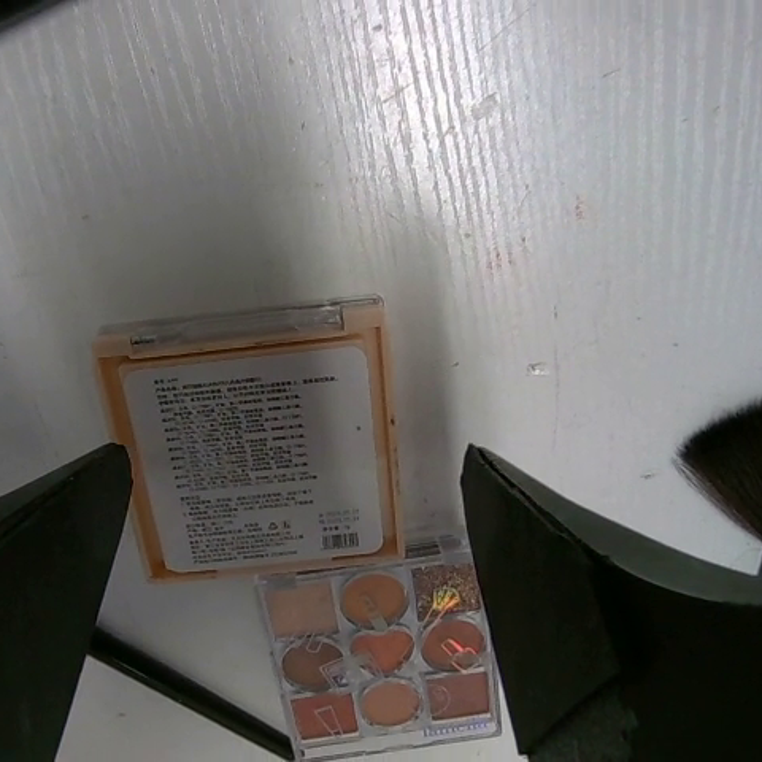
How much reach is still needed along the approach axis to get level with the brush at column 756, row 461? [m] 0.007 m
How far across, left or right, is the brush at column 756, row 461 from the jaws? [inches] right 4.8 in
